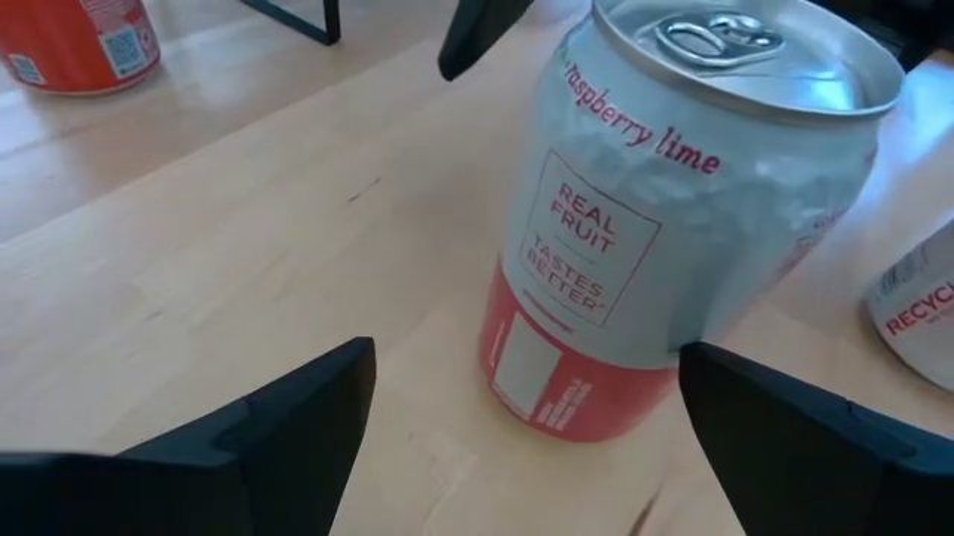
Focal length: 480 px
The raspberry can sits 2 inches from the gripper's fingertips.
